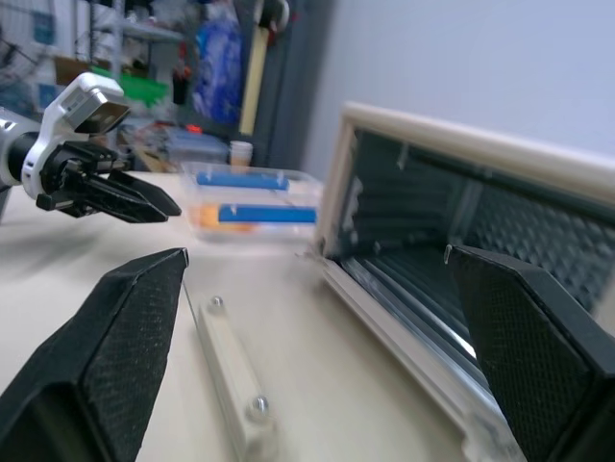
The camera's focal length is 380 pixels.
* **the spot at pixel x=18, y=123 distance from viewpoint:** 33.9 cm
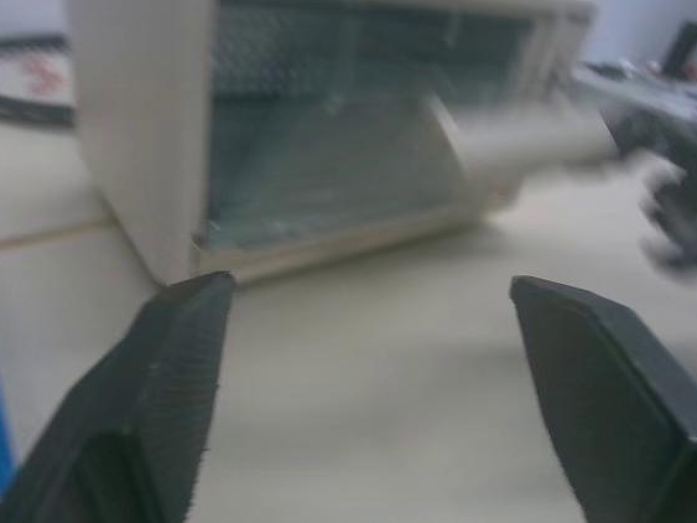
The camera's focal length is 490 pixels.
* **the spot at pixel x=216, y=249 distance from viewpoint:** 25.2 cm
